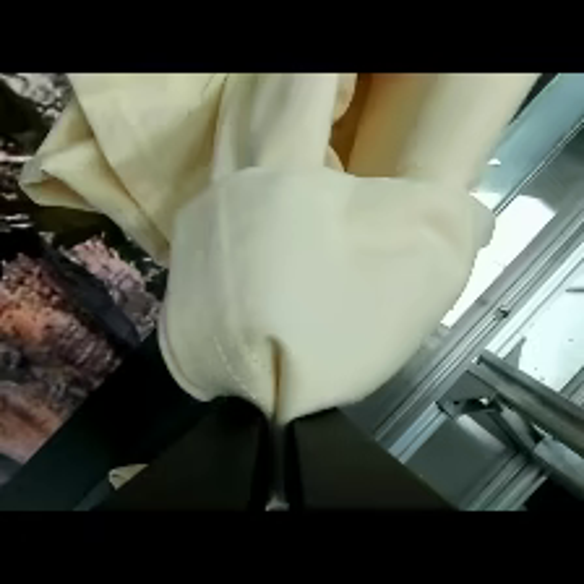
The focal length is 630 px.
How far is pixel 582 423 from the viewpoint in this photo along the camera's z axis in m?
0.334

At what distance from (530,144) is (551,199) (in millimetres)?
44

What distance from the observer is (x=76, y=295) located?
0.308 meters

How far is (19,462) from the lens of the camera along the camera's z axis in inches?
13.05

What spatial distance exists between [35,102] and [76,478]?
200 mm

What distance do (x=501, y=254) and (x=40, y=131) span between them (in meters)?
0.287

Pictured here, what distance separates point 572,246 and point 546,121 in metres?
0.087

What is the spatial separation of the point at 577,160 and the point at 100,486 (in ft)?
1.172

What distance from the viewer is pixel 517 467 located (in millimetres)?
458

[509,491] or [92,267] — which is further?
[509,491]

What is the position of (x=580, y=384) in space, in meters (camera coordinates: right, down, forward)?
(0.233, 0.062, 0.473)

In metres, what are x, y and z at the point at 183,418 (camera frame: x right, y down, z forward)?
(-0.050, 0.066, 0.356)

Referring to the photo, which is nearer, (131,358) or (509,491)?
(131,358)

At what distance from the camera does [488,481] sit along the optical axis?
0.457 metres

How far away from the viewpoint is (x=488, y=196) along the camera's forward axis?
385 mm

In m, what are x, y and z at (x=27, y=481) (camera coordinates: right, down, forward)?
(-0.132, 0.096, 0.337)

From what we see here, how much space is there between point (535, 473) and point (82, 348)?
33.7cm

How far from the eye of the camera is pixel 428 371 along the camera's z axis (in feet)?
1.355

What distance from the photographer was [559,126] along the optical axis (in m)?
0.388

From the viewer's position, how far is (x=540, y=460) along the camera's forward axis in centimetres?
45.1
